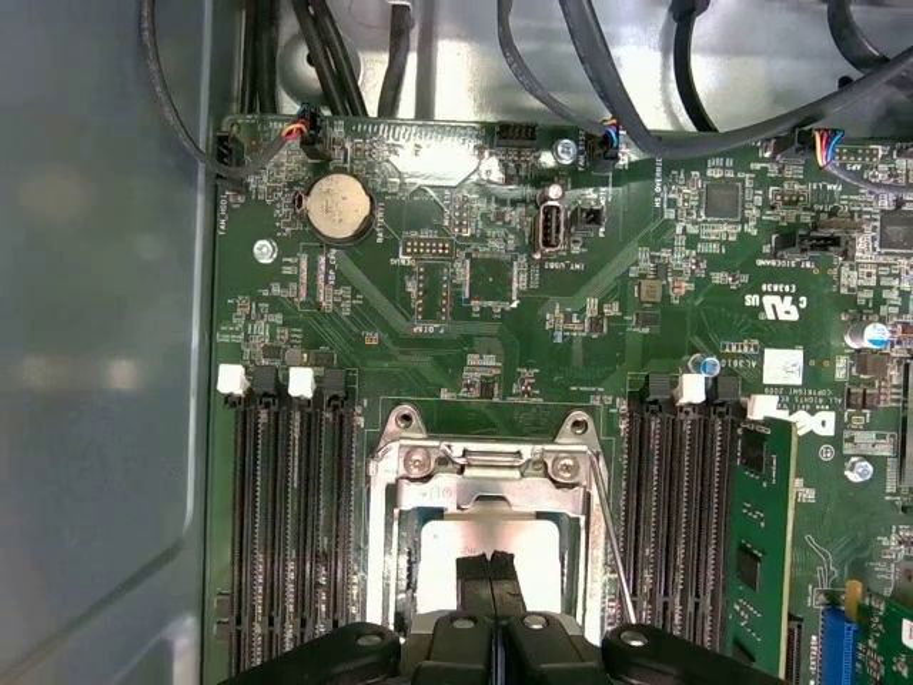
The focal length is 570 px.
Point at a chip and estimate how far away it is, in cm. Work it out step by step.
Pixel: (721, 196)
Opposite edges: (723, 181), (723, 219)
Size in pixels = 219 - 181 = 38 px
Physical size ≈ 1.2 cm
Distance = focal length · physical size / size in pixels = 570 · 1.2 / 38 = 18.0 cm
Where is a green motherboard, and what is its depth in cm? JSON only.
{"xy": [487, 286], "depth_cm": 18.1}
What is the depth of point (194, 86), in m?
0.166
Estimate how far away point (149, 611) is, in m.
0.152
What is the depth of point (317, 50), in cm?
18.9
